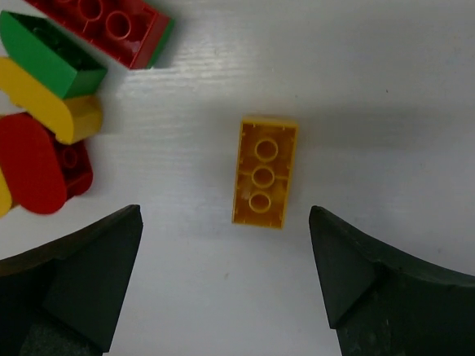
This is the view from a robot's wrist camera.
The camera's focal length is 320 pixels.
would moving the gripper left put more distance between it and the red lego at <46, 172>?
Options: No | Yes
No
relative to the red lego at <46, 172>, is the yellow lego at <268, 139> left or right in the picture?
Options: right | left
right
